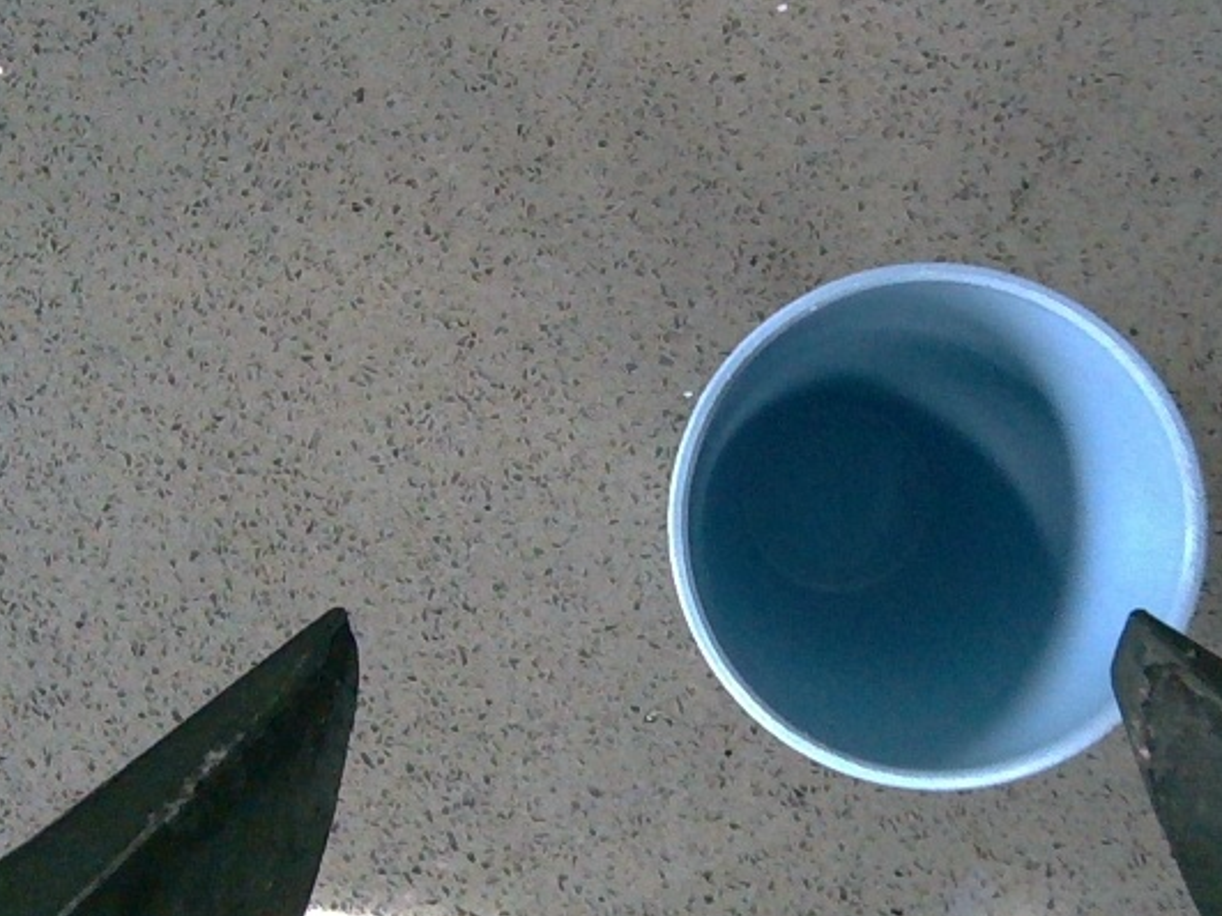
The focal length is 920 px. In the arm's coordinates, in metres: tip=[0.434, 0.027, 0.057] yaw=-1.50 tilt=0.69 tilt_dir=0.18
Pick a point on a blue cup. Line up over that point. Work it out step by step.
Blue cup: at (935, 477)
Going straight down, the gripper lands at: (719, 632)
Error right in the image ≈ 0.056 m
Error up in the image ≈ 0.037 m
Image right, in the arm's axes = (cos(yaw), sin(yaw)) = (cos(-1.50), sin(-1.50)) = (0.071, -0.997)
Image up, in the arm's axes = (-sin(yaw), cos(yaw)) = (0.997, 0.071)
Move = error right · image right + error up · image up = 0.056 · (0.071, -0.997) + 0.037 · (0.997, 0.071) = (0.041, -0.053) m
New position = tip + move = (0.434, 0.027) + (0.041, -0.053) = (0.475, -0.026) m
Length of the move = √(0.041² + (-0.053)²) = 0.067 m
Already lined up (within 0.02 m)? 0.067 ≥ 0.02, so no
